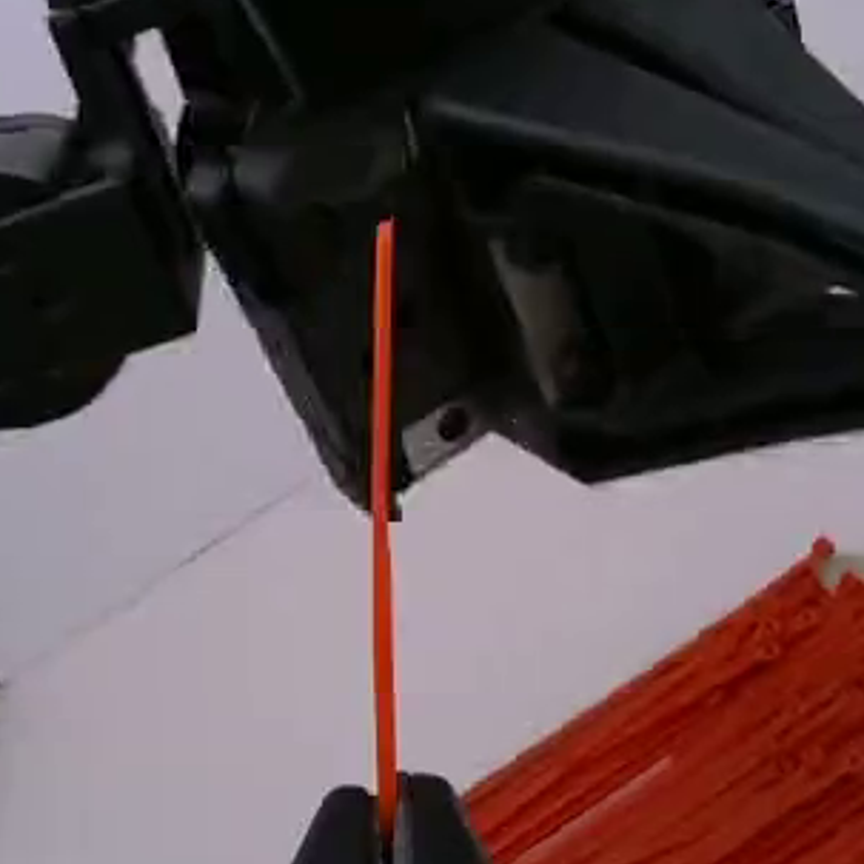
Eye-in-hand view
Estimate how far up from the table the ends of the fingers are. around 31.1 cm
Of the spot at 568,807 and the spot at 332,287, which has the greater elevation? the spot at 332,287
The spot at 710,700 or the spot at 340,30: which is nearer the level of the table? the spot at 710,700
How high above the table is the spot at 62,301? around 33.5 cm
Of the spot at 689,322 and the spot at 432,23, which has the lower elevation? the spot at 689,322
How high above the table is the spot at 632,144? around 33.5 cm
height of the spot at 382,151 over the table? around 34.4 cm
